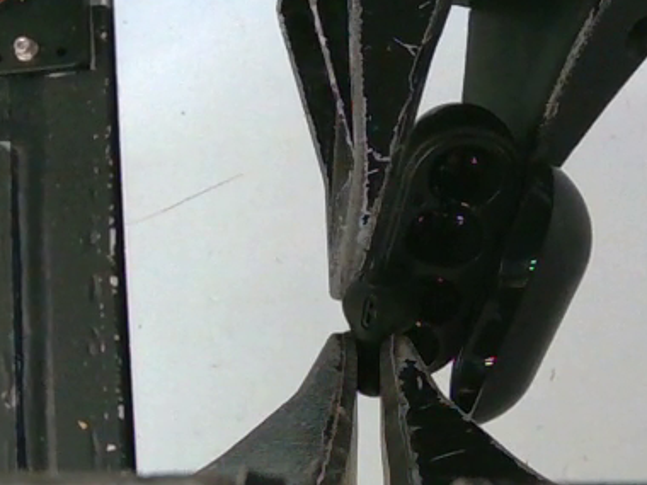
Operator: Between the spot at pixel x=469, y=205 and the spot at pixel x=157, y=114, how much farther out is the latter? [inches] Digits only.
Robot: 12.3
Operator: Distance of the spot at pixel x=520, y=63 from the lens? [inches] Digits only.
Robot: 6.1
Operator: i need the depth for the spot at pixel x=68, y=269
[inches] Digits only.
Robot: 17.4
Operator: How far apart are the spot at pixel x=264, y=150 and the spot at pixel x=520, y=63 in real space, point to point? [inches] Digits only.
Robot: 12.0
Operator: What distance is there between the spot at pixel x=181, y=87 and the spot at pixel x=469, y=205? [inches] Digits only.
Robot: 13.6
